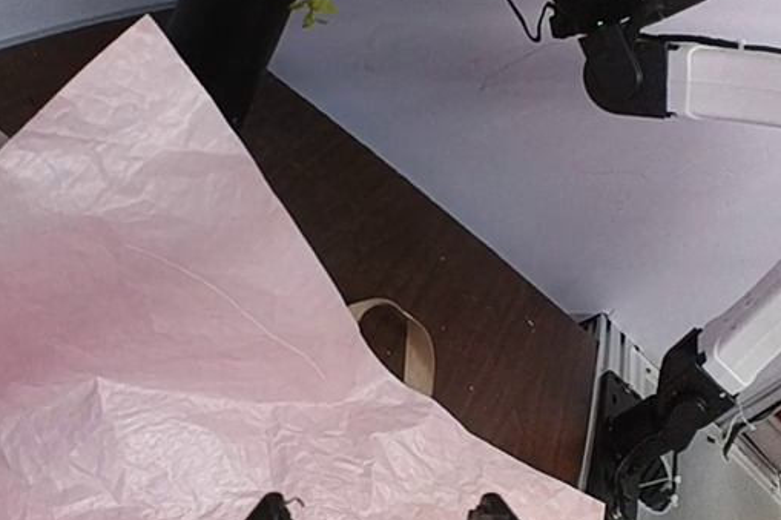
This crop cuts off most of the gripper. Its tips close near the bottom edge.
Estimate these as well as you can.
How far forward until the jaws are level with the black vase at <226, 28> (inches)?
11.8 inches
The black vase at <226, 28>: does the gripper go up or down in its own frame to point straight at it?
up
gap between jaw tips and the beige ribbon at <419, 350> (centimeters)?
33.9 centimeters
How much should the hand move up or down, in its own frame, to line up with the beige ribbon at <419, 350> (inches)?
down 6.6 inches
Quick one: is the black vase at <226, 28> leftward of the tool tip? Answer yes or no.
yes
